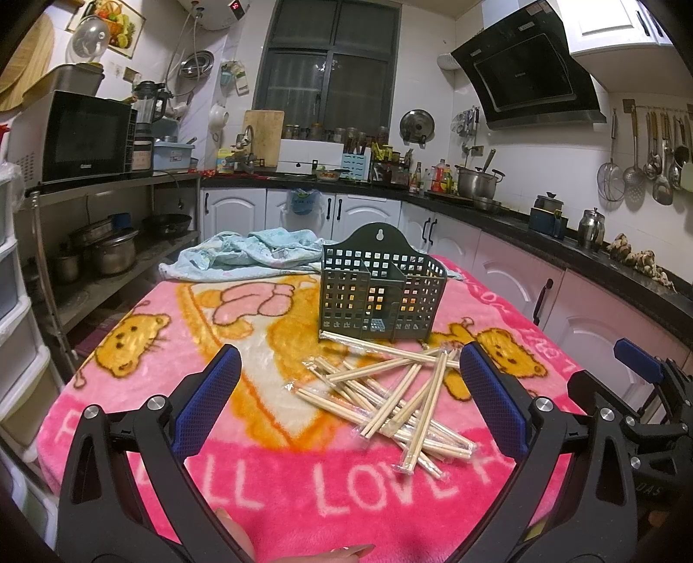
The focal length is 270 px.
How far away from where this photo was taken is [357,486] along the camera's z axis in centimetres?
17.3

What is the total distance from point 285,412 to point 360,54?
8.430 feet

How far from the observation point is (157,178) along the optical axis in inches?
35.15

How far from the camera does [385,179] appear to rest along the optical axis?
1959mm

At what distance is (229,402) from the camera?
242 millimetres

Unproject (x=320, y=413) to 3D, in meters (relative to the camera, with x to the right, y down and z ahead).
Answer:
(-0.027, 0.143, 0.251)

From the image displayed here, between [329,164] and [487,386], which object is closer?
[487,386]

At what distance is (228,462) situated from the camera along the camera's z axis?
17.5 centimetres

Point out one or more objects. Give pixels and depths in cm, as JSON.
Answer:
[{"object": "green holder", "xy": [381, 290], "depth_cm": 36.6}]

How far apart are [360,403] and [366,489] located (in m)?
0.102

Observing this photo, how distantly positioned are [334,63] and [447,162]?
4.327 ft

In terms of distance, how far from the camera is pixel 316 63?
69.89 inches

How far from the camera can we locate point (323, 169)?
5.968 feet

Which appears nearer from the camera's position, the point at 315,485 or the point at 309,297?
the point at 315,485

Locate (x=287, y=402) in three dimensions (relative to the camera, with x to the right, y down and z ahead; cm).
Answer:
(-6.3, 13.5, 26.0)

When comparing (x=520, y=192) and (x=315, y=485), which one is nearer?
(x=315, y=485)

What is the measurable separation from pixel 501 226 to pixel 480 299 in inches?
11.55

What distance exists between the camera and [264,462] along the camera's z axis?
185mm
